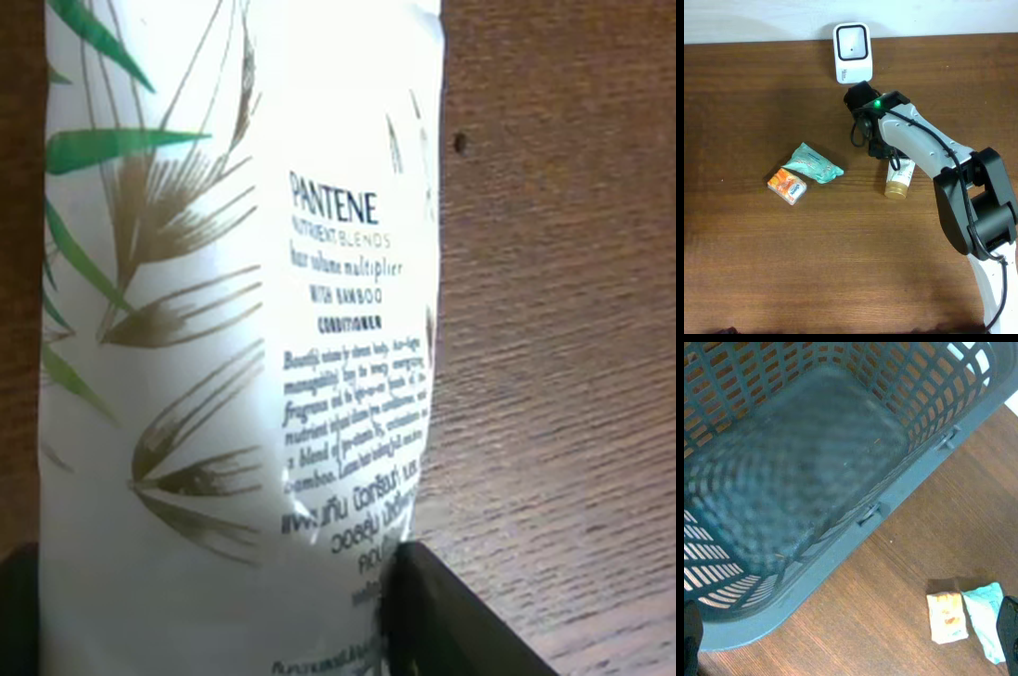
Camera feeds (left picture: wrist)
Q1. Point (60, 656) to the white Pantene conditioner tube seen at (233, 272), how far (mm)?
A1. 46

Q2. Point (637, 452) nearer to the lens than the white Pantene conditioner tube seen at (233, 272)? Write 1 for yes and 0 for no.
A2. 0

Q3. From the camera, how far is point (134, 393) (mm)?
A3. 68

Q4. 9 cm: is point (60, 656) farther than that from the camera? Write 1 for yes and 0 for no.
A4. 0

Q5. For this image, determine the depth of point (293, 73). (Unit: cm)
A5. 7

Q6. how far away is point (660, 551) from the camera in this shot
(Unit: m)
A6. 0.16

